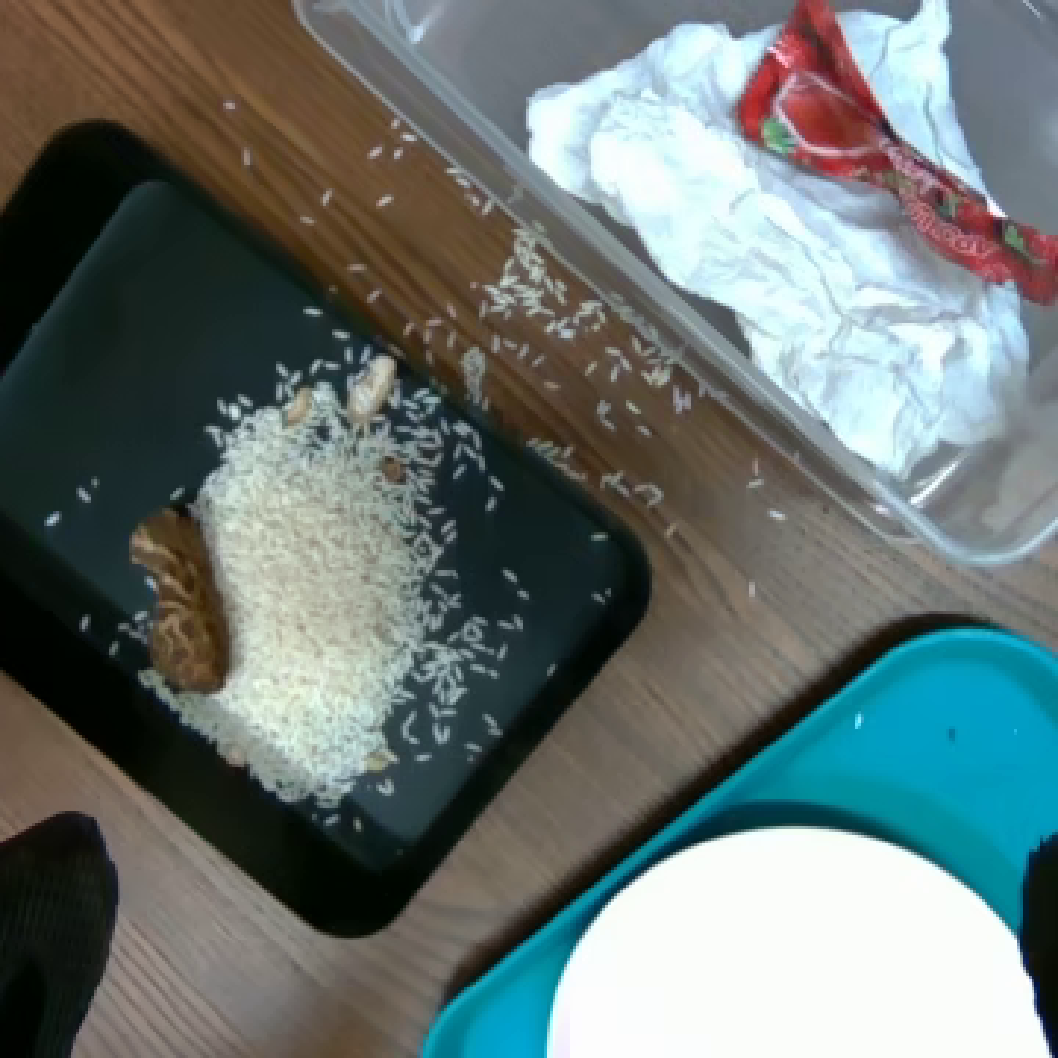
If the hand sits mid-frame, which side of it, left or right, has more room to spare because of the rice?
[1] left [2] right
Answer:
2
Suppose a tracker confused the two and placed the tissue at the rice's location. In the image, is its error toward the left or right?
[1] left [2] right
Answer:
1
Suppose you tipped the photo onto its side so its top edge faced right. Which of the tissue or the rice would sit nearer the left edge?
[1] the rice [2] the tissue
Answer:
1
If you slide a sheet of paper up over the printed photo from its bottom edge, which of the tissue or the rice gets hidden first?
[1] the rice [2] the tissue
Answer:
1
